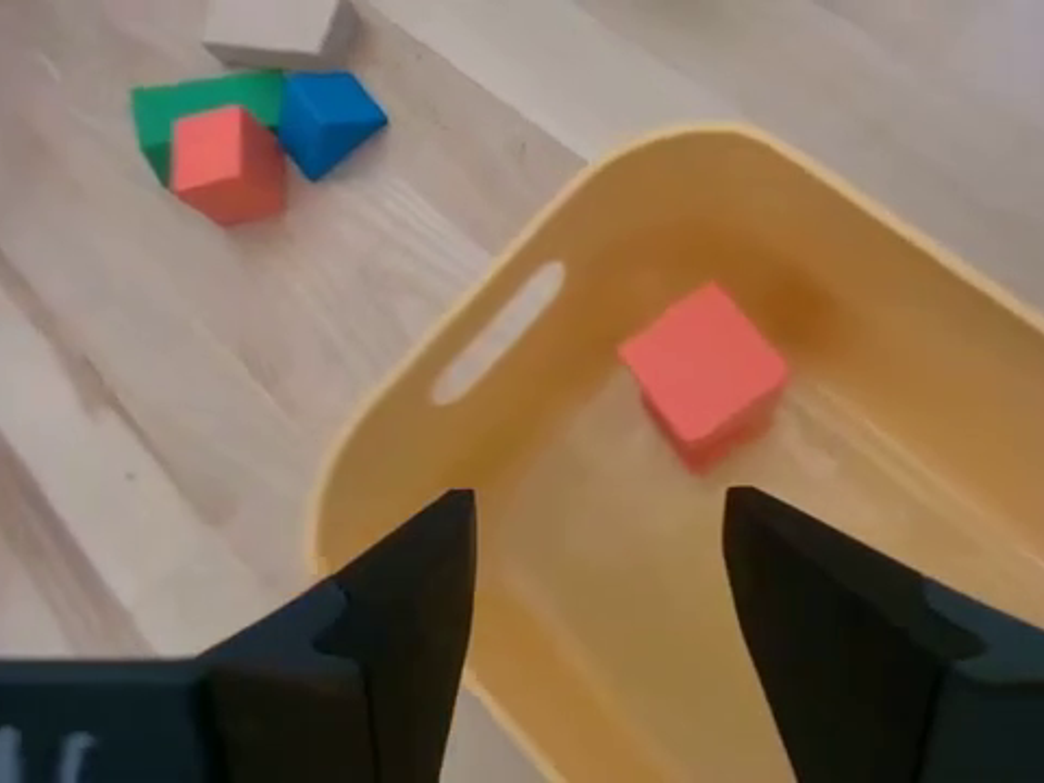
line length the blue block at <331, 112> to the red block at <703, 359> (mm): 176
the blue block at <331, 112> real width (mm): 38
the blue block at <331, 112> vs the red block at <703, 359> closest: red block
